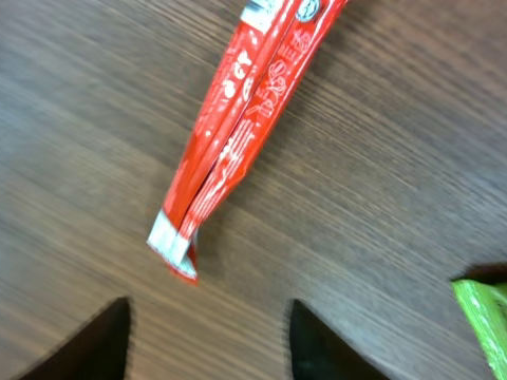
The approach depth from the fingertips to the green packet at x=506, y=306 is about 3.7 cm.
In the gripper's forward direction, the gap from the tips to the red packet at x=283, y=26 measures 5.1 cm.
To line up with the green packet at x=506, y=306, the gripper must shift right.
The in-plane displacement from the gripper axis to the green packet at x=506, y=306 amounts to 12.4 cm right and 3.2 cm down.
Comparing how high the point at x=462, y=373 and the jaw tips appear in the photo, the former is lower.
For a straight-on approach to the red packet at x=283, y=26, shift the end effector 2.4 cm right and 7.3 cm up.
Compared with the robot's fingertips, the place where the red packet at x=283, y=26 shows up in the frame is higher.
